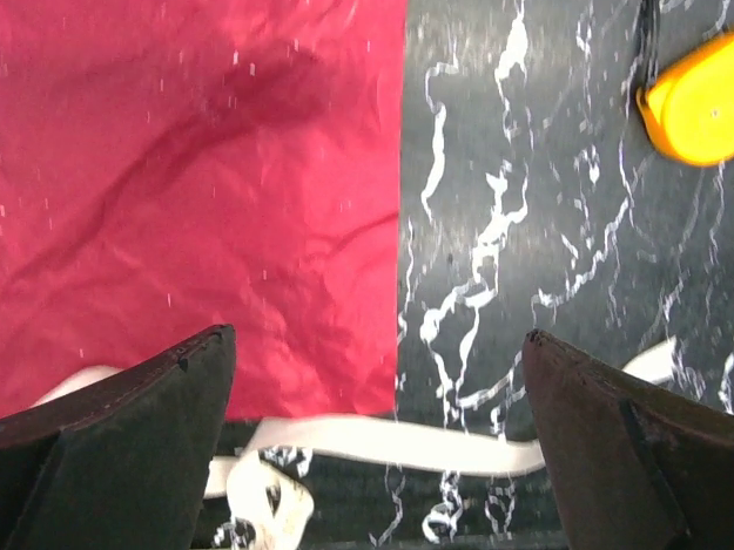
- What is the depth value of the spot at (x=466, y=99)?
1) 26.6 centimetres
2) 12.8 centimetres
- 1) 26.6 centimetres
- please estimate depth for the spot at (x=606, y=68)
1) 17.7 centimetres
2) 39.9 centimetres
3) 26.5 centimetres
4) 11.8 centimetres
- 3) 26.5 centimetres
- Along the viewing direction, how far away is the spot at (x=681, y=287)?
1) 60.5 centimetres
2) 31.8 centimetres
3) 16.7 centimetres
- 2) 31.8 centimetres
- Find the distance between the spot at (x=646, y=257) and the camera.
1) 20.1 centimetres
2) 30.8 centimetres
- 2) 30.8 centimetres
- What's the depth of the spot at (x=328, y=436) in this frame?
1) 69.6 centimetres
2) 33.1 centimetres
3) 307.0 centimetres
4) 146.1 centimetres
- 2) 33.1 centimetres
- how about the spot at (x=679, y=426), is it farther than 10 centimetres from the camera
1) No
2) Yes
- 1) No
- Estimate the distance from the camera to the spot at (x=497, y=273).
1) 53.8 centimetres
2) 30.5 centimetres
- 2) 30.5 centimetres
- Give me the direct distance from the spot at (x=497, y=273) to the spot at (x=466, y=99).
1) 14.7 centimetres
2) 7.2 centimetres
3) 5.1 centimetres
4) 10.3 centimetres
- 4) 10.3 centimetres
